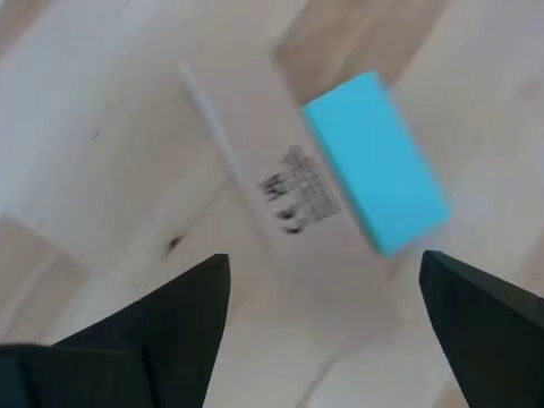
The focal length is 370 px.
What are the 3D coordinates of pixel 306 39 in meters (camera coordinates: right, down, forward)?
(0.014, -0.065, 0.145)

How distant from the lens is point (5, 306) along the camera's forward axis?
0.14 meters

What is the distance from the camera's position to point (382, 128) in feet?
0.43

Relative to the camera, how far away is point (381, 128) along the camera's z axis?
13.2 cm

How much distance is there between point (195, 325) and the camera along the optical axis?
0.08 m

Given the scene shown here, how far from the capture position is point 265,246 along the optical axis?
141 mm

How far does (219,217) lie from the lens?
0.14 m

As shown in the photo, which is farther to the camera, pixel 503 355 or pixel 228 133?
pixel 228 133

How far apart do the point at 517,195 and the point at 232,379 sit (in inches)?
5.39

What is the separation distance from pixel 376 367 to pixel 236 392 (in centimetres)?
5.6

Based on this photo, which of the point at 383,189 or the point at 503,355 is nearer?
the point at 503,355

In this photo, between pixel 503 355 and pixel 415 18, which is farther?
pixel 415 18

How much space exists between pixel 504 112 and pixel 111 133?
158 millimetres

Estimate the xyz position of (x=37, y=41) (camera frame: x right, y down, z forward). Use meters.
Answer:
(-0.086, -0.060, 0.139)

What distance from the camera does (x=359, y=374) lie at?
14.2cm

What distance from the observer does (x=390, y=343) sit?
0.470 ft

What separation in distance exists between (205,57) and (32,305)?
4.40 inches
